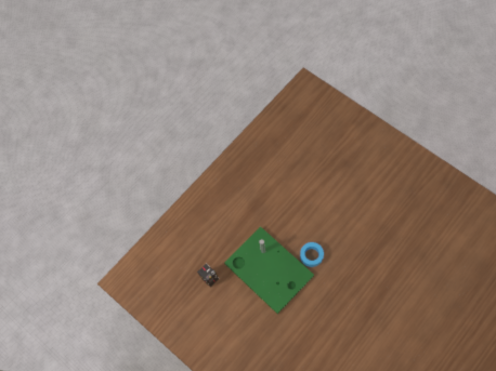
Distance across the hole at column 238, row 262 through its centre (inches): 1 inch
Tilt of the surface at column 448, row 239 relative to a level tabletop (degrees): 0 deg
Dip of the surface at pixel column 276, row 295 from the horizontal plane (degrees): 0 deg
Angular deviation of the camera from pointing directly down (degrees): 24 deg
